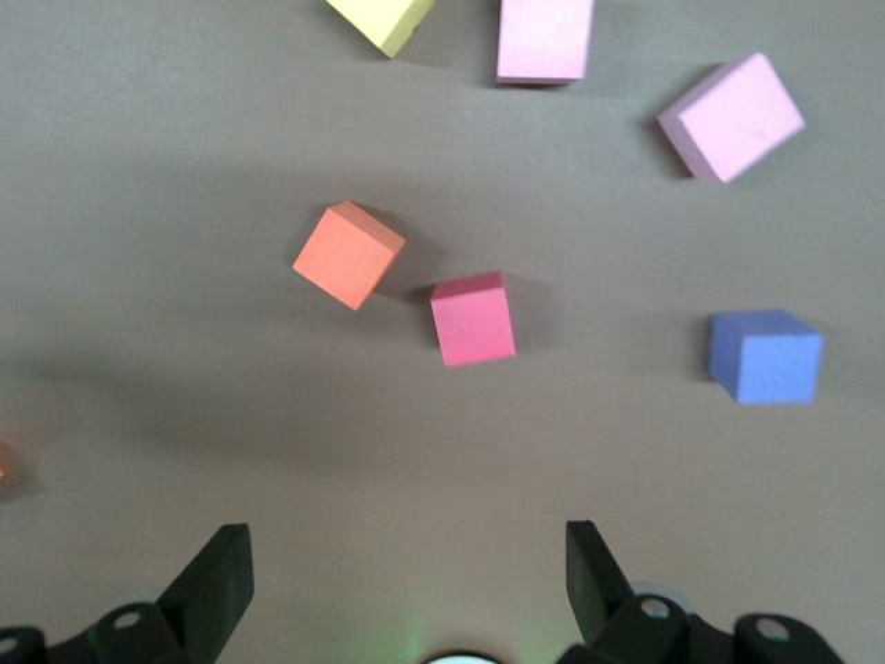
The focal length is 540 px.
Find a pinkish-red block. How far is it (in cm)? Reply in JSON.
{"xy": [472, 311], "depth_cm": 43.1}
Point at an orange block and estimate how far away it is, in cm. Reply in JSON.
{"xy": [349, 252], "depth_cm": 42.2}
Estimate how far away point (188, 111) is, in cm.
45.4
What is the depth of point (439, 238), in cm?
47.3
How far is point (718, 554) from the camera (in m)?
0.56
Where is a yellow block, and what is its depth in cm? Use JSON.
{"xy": [389, 21], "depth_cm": 36.1}
